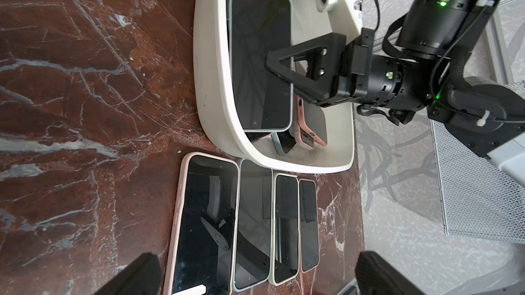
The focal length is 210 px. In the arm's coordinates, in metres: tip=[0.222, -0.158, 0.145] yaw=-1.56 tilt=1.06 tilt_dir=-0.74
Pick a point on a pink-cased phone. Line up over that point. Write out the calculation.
Pink-cased phone: at (167, 293)
Spot straight below the gripper: (136, 231)
Offset right in the image ≈ 0.029 m
Offset up in the image ≈ -0.052 m
Image right, in the arm's axes = (cos(yaw), sin(yaw)) = (cos(-1.56), sin(-1.56)) = (0.011, -1.000)
Image up, in the arm's axes = (-sin(yaw), cos(yaw)) = (1.000, 0.011)
Move = offset right × image right + offset up × image up = 0.029 × (0.011, -1.000) + (-0.052) × (1.000, 0.011) = (-0.052, -0.030) m
Goal = tip + move = (0.222, -0.158) + (-0.052, -0.030) = (0.170, -0.188) m
Distance to move = √((-0.052)² + (-0.030)²) = 0.060 m
Lined up to begin with (within 0.02 m)? 0.060 ≥ 0.02, so no
